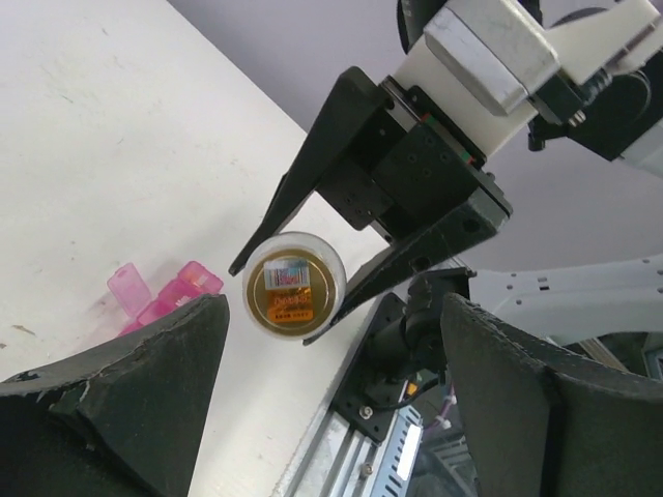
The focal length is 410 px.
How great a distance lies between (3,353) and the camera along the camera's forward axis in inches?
11.19

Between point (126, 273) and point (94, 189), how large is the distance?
126 mm

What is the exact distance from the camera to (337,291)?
0.169m

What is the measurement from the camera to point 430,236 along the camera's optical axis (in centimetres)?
19.6

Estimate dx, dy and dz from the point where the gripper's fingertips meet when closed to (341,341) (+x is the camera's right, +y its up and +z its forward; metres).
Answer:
(0.011, -0.084, 0.320)

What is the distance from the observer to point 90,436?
68 mm

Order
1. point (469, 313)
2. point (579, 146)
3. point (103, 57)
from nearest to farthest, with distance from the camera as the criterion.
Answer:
point (469, 313), point (103, 57), point (579, 146)

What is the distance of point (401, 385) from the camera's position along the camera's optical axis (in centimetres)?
47.1

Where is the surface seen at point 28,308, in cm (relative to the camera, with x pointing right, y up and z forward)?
(-23.3, -4.2, 30.8)

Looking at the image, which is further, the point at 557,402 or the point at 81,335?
the point at 81,335

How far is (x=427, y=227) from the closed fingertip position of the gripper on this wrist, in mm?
72

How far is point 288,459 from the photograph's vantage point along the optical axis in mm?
360

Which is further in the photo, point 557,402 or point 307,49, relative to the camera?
point 307,49

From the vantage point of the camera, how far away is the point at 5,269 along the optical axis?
1.027ft

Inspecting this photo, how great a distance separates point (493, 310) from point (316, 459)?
215mm

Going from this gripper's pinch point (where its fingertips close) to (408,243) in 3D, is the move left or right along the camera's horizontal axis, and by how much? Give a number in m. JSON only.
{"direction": "right", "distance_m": 0.038}

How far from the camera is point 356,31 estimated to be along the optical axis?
1.949 ft

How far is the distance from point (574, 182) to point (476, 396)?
59.2 centimetres

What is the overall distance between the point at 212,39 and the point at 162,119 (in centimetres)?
27.0

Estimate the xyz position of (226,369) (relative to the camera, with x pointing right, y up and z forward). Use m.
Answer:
(-0.097, -0.107, 0.373)

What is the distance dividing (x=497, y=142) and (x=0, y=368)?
0.345 m

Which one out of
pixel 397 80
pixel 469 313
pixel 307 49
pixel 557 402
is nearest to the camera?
pixel 557 402

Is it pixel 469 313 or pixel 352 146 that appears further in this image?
pixel 352 146

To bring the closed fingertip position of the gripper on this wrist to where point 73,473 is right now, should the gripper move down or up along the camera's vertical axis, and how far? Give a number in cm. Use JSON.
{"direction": "down", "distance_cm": 1.9}

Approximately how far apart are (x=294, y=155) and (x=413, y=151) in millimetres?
438

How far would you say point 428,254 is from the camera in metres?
0.202

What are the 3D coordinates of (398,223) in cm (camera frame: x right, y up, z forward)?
(4.0, 1.8, 24.4)
